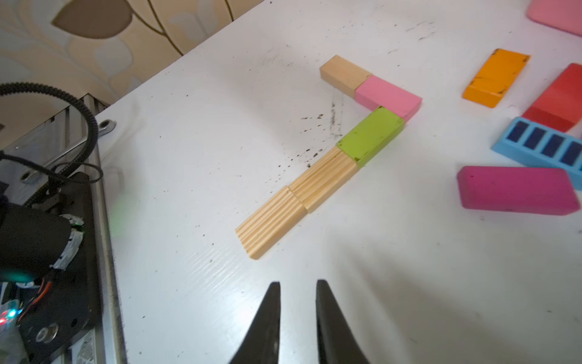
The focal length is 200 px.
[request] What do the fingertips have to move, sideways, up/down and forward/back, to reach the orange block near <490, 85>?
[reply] Right: 0.177 m, up: 0.076 m and forward: 0.141 m
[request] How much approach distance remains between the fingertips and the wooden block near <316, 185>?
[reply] ~0.102 m
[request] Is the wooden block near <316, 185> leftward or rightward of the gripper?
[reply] Right
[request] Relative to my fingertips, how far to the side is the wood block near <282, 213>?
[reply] Left: 0.012 m
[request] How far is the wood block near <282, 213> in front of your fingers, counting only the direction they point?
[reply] ~0.087 m
